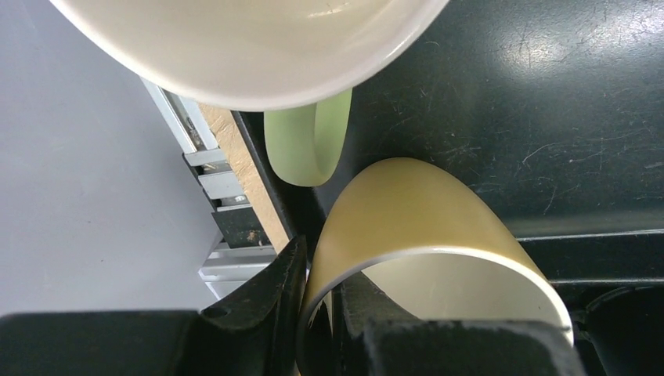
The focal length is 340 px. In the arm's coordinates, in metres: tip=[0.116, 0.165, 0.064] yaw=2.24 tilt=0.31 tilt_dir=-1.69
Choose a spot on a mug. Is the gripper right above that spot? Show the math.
Mug: pixel (413, 233)
Going straight down, the gripper lands at: (345, 173)
Error right in the picture ≈ 0.036 m
Error up in the picture ≈ 0.043 m (measured in the arm's xy plane; from this camera angle, the point appears below the landing spot)
Picture right, in the arm's axes = (cos(yaw), sin(yaw)) = (cos(2.24), sin(2.24)) = (-0.620, 0.784)
Picture up, in the arm's axes = (-sin(yaw), cos(yaw)) = (-0.784, -0.620)
Move = error right × picture right + error up × picture up = 0.036 × (-0.620, 0.784) + 0.043 × (-0.784, -0.620) = (-0.056, 0.002) m
New position = tip + move = (0.116, 0.165) + (-0.056, 0.002) = (0.060, 0.167) m
Distance to move = √((-0.056)² + 0.002²) = 0.056 m
Lined up (within 0.02 m)? 0.056 ≥ 0.02, so no
